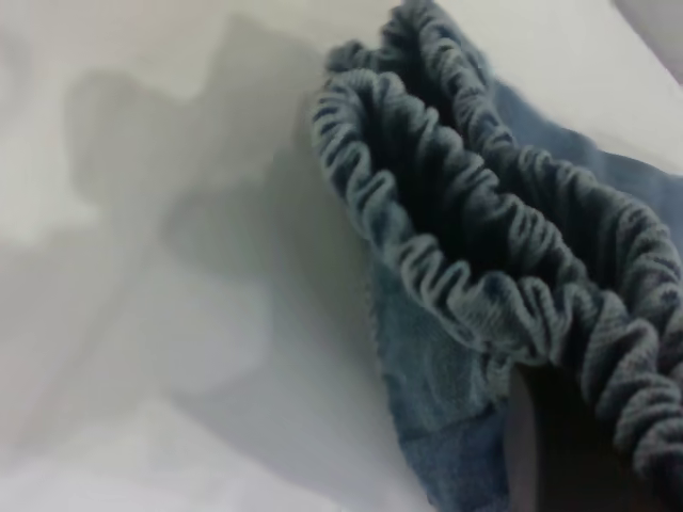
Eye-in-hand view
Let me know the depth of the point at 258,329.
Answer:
23.1 cm
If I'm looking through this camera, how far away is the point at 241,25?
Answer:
21.7 cm
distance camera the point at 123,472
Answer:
20.3 cm
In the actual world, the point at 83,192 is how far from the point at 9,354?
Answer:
4.9 cm
